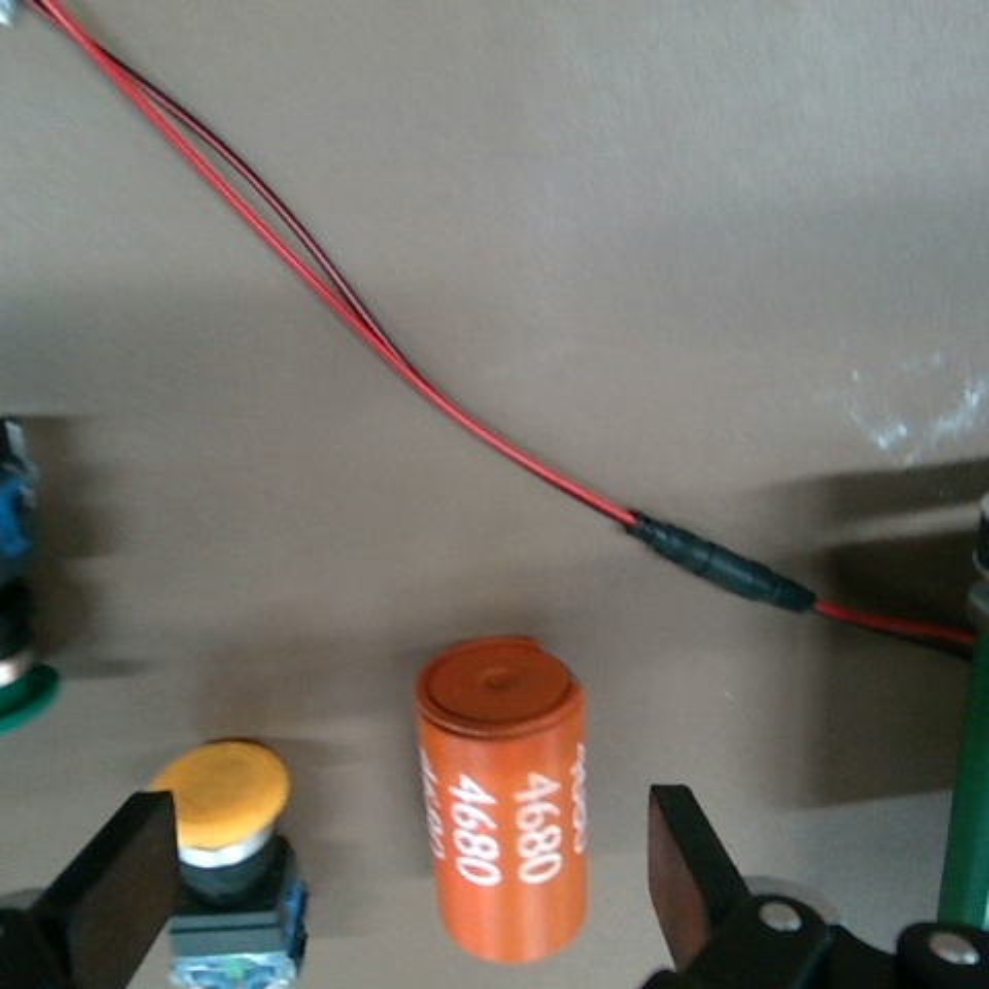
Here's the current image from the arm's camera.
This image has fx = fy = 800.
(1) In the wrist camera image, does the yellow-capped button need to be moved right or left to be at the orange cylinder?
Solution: right
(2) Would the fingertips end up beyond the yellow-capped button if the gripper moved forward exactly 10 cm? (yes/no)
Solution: yes
